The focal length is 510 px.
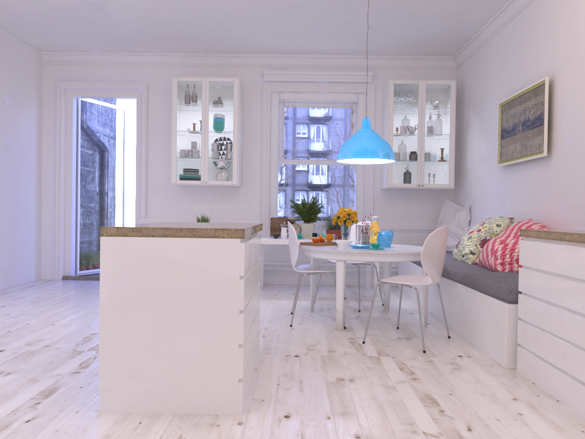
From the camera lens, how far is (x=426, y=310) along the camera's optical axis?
13.6 ft

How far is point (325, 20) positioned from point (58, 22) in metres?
2.88

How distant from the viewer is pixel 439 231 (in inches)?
137

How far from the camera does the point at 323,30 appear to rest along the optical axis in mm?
5575

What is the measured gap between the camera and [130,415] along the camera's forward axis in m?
2.27

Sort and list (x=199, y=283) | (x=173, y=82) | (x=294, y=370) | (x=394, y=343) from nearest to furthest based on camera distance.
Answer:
(x=199, y=283) → (x=294, y=370) → (x=394, y=343) → (x=173, y=82)

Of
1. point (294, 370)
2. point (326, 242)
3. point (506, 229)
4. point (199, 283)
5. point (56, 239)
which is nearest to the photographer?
point (199, 283)

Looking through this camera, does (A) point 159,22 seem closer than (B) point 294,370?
No

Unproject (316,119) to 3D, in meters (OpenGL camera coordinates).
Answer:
(0.32, 1.31, -6.67)

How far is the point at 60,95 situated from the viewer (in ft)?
21.4

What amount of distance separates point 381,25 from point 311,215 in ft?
7.26

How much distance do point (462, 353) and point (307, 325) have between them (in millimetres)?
1264

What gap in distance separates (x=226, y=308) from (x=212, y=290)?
10 cm

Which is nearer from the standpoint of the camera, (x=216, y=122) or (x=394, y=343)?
(x=394, y=343)

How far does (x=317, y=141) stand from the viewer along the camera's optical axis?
21.9 feet

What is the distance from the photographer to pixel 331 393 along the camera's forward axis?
2581mm

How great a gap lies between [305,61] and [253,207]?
1988 mm

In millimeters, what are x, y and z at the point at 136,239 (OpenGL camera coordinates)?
(-702, -89, -2286)

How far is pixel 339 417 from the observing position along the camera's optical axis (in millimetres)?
2280

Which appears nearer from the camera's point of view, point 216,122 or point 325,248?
point 325,248

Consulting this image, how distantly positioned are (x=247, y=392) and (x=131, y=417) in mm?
554

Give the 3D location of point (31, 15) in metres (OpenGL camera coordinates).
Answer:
(-2.72, 2.13, -5.27)

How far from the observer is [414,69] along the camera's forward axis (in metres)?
6.50
